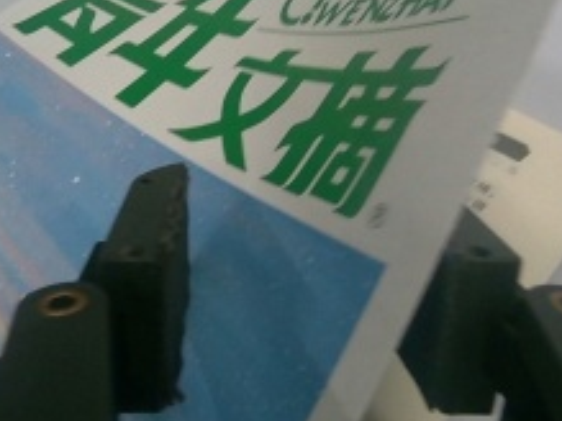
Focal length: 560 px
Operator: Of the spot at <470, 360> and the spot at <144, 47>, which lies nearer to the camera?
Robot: The spot at <470, 360>.
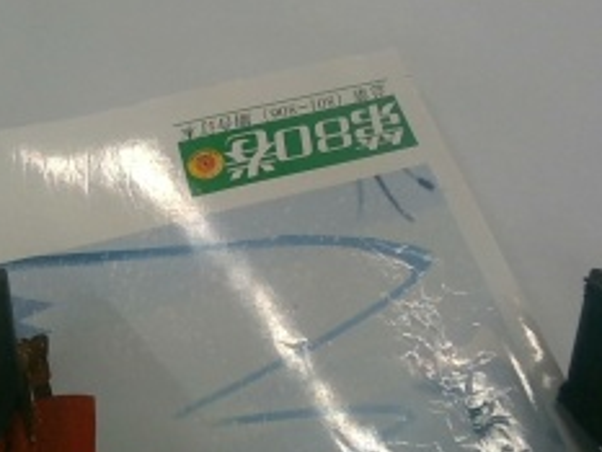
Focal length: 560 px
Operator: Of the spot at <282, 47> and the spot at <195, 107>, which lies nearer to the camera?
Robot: The spot at <195, 107>.
